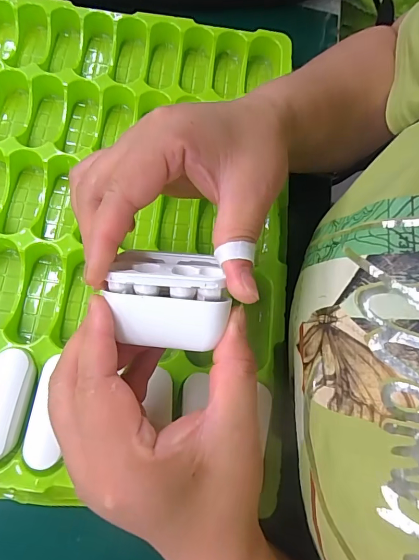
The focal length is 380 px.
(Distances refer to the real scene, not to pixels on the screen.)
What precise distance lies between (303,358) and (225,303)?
0.07 meters

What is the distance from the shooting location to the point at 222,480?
176 mm

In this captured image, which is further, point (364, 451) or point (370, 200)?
point (370, 200)

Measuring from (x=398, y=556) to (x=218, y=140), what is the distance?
7.48 inches

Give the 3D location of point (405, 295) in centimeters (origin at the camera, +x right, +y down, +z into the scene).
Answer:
(9.4, 0.6, 19.6)

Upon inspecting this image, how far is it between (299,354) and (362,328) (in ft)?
0.14

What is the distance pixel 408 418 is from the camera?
0.19 m

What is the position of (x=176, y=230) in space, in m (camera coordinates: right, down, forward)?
(-0.029, -0.042, 0.315)

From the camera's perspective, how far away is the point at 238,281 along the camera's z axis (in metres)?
0.18

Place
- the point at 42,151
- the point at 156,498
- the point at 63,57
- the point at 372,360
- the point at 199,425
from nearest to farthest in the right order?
the point at 156,498
the point at 199,425
the point at 372,360
the point at 42,151
the point at 63,57

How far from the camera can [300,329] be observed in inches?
9.50

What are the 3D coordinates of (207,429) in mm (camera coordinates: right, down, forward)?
(-2, 67, 179)

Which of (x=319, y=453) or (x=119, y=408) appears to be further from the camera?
(x=319, y=453)

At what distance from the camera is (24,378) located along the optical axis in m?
0.24

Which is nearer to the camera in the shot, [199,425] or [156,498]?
[156,498]

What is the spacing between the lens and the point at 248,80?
14.27 inches

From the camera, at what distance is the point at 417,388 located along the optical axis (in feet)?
0.63

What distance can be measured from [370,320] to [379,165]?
0.10 metres

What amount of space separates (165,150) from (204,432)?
5.15 inches

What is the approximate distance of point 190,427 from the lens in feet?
0.59

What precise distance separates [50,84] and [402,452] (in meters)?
0.35

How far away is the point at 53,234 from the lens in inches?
11.70

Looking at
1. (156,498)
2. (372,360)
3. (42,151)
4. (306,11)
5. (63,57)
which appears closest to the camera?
(156,498)
